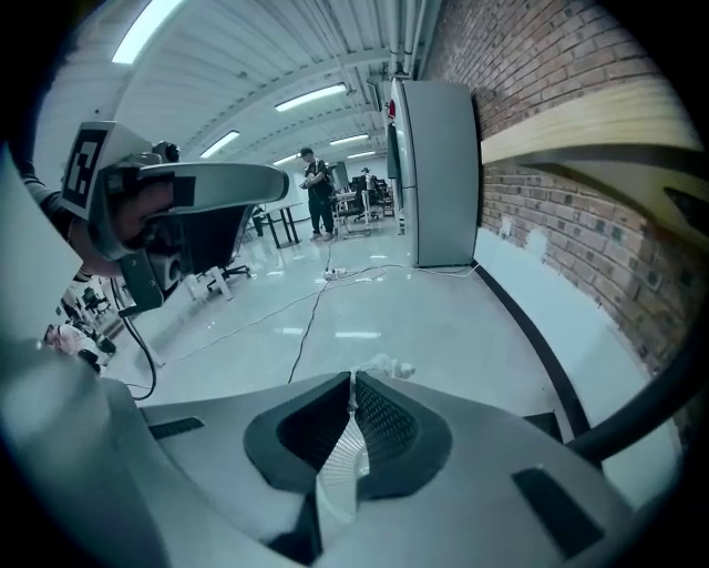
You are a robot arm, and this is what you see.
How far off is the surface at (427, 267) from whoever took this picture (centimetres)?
143.5 centimetres
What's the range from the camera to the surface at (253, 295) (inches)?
59.1 inches
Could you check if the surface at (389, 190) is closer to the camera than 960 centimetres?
Yep
